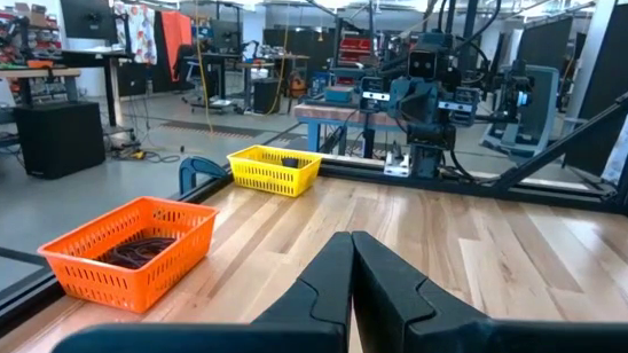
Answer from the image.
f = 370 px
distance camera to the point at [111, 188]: 2.98 m.
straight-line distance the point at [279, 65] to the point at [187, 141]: 1.84 m.
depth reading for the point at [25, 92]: 3.34 m.
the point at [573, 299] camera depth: 0.41 m.
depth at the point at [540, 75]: 2.62 m.
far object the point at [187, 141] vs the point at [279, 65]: The point at [279, 65].
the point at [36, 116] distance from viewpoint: 2.97 m.
